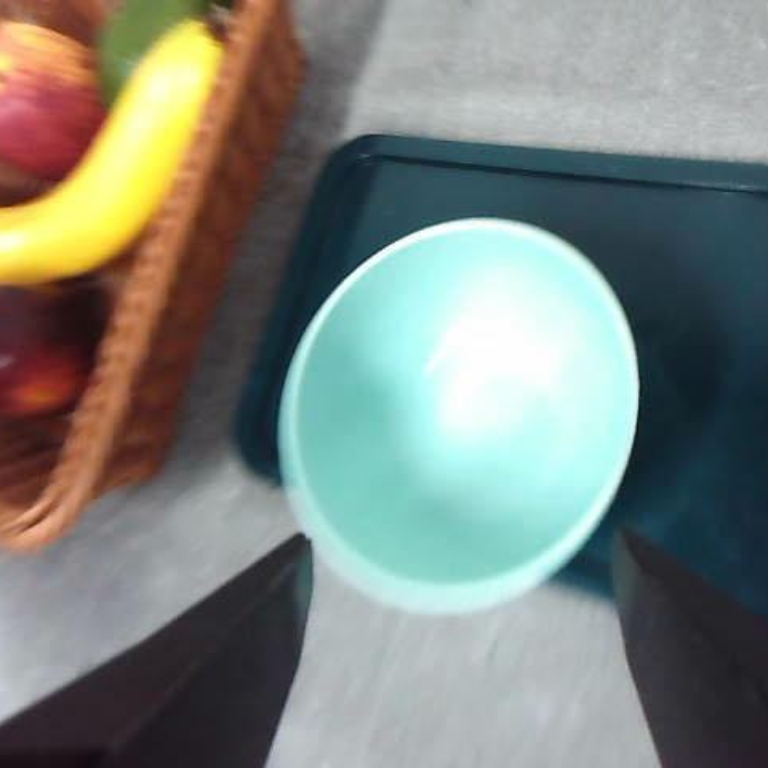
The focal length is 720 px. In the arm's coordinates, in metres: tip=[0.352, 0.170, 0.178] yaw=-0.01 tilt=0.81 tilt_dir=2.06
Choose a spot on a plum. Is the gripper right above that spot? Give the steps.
Plum: at (7, 354)
Going straight down, the gripper lands at: (647, 590)
Gap right in the picture ≈ -0.245 m
Gap up in the picture ≈ 0.095 m
Picture right, in the arm's axes = (cos(yaw), sin(yaw)) = (cos(-0.01), sin(-0.01)) = (1.000, -0.010)
Picture up, in the arm's axes = (-sin(yaw), cos(yaw)) = (0.010, 1.000)
Move = gap right × picture right + gap up × picture up = -0.245 × (1.000, -0.010) + 0.095 × (0.010, 1.000) = (-0.244, 0.097) m
Target = tip + move = (0.352, 0.170) + (-0.244, 0.097) = (0.108, 0.267) m
Length of the move = √((-0.244)² + 0.097²) = 0.263 m
Lined up (within 0.02 m)? 0.263 ≥ 0.02, so no
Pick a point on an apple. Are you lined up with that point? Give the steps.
Apple: at (29, 101)
Going straight down, the gripper lands at: (647, 590)
Gap right in the picture ≈ -0.247 m
Gap up in the picture ≈ 0.216 m
Picture right, in the arm's axes = (cos(yaw), sin(yaw)) = (cos(-0.01), sin(-0.01)) = (1.000, -0.010)
Picture up, in the arm's axes = (-sin(yaw), cos(yaw)) = (0.010, 1.000)
Move = gap right × picture right + gap up × picture up = -0.247 × (1.000, -0.010) + 0.216 × (0.010, 1.000) = (-0.245, 0.218) m
Target = tip + move = (0.352, 0.170) + (-0.245, 0.218) = (0.107, 0.388) m
Length of the move = √((-0.245)² + 0.218²) = 0.328 m
Lined up (within 0.02 m)? 0.328 ≥ 0.02, so no
